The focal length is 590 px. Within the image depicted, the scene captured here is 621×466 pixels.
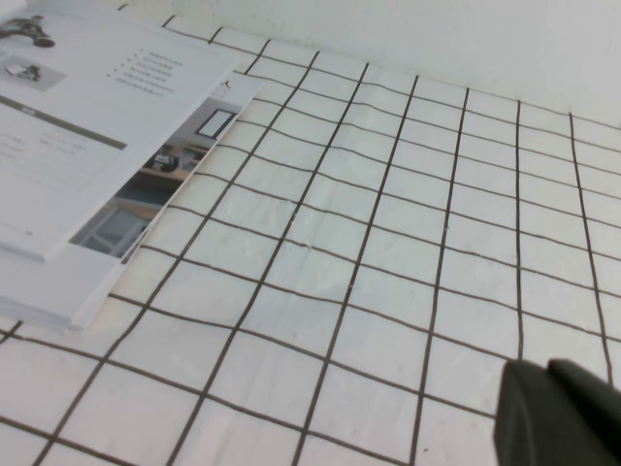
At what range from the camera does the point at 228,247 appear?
346mm

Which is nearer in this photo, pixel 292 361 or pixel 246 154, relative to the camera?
pixel 292 361

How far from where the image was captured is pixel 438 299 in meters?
0.343

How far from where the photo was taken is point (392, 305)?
0.333 meters

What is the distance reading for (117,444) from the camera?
24.6 cm

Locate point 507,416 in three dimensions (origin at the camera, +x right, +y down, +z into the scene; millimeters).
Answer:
(37, 32, 110)

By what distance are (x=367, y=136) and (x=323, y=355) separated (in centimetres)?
22.7

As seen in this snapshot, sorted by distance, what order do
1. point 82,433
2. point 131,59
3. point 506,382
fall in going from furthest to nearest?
point 131,59
point 82,433
point 506,382

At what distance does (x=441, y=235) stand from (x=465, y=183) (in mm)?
72

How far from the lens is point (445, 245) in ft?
1.254

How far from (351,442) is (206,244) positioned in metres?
0.143

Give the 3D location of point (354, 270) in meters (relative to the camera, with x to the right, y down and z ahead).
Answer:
(0.027, 0.015, 0.349)

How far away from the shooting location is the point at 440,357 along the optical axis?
0.310 meters

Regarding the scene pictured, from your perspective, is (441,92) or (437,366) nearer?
(437,366)

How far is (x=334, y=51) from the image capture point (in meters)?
0.571

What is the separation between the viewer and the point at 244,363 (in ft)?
0.939

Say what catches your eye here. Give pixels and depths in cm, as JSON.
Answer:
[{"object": "book", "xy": [88, 194], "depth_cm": 34.4}]

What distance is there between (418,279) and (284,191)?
0.108 metres
